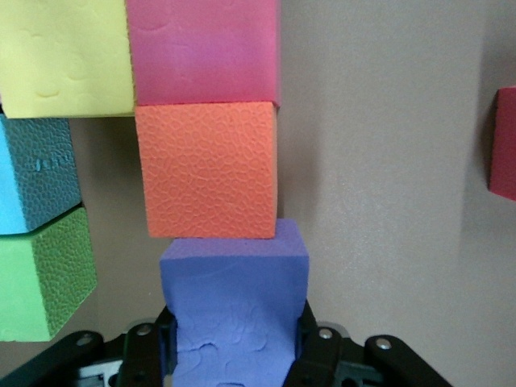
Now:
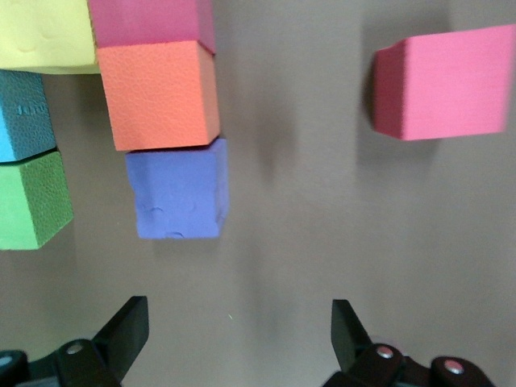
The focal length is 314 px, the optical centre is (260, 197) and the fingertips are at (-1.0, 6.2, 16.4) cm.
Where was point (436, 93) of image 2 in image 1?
out of view
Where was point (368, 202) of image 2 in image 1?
[474, 281]
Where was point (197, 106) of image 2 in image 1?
[265, 188]
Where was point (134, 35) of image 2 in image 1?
[186, 92]
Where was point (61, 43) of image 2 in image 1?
[92, 85]
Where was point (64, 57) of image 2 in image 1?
[95, 104]
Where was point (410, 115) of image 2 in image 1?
out of view
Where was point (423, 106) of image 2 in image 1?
out of view
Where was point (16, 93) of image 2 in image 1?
[35, 144]
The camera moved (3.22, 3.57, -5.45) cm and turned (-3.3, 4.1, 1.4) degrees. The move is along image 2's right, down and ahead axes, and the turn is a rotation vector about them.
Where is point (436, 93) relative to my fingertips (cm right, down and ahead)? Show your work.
Match in image 1: out of view, so can't triangulate
Depth by eye ≈ 18.3 cm
Right of the camera = (x − centre x) × depth / focal length = (436 − 260) × 18.3 / 314 = 10.3 cm
Down from the camera = (y − centre y) × depth / focal length = (93 − 197) × 18.3 / 314 = -6.1 cm
Offset = (right, down, depth) − fingertips = (10.3, -6.1, 18.3) − (-1.0, 6.2, 16.4) = (11.3, -12.3, 1.9) cm
Between the fingers? no
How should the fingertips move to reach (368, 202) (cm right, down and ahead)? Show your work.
Match in image 1: (474, 281)
Lens distortion: small
With the camera's turn undone = (474, 281) rotated by (3.3, -4.1, -1.4) degrees = (442, 254)
Parallax in x = 442 − 368 = 74 px
Pixels from centre = 442 − 260 = 182 px
Depth = (focal length × move right − pixels from centre × move ahead) / parallax = (314 × 3.22 − 182 × (-5.45)) / 74 = (1011.08 − (-991.9)) / 74 = 2002.98 / 74 = 27.1 cm
Right of the camera = (x − centre x) × depth / focal length = (368 − 260) × 27.1 / 314 = 9.3 cm
Down from the camera = (y − centre y) × depth / focal length = (202 − 197) × 27.1 / 314 = 0.4 cm
Offset = (right, down, depth) − fingertips = (9.3, 0.4, 27.1) − (-1.0, 6.2, 16.4) = (10.3, -5.8, 10.7) cm
Between the fingers? no
